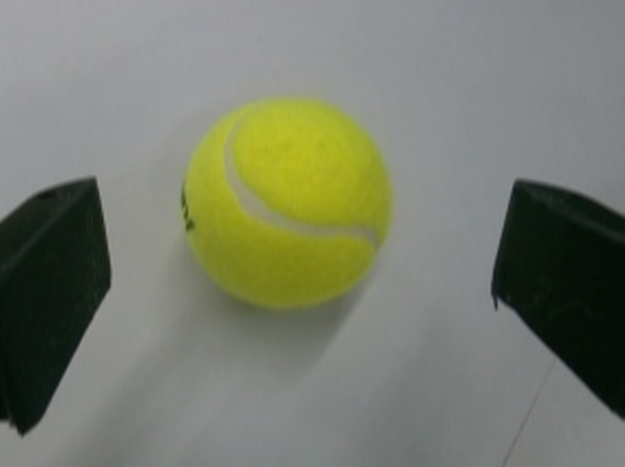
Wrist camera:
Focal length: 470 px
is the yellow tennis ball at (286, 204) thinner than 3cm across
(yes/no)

No.

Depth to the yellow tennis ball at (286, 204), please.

12cm.

